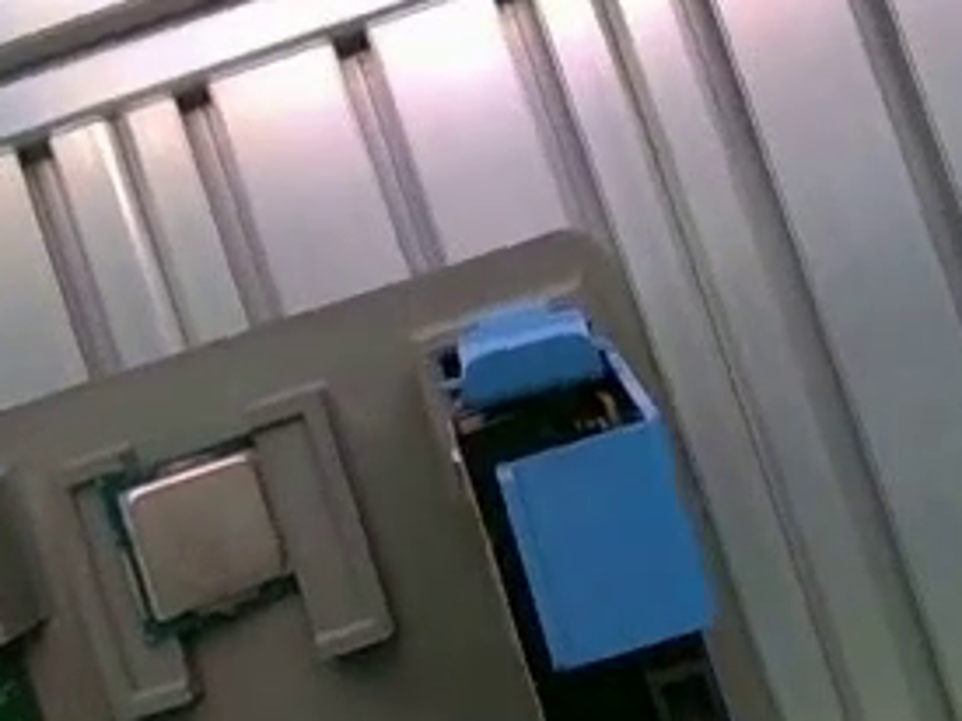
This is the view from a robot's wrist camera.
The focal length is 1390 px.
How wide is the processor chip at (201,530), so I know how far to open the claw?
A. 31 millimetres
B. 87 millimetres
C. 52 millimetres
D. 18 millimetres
A
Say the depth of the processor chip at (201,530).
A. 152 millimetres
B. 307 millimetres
B
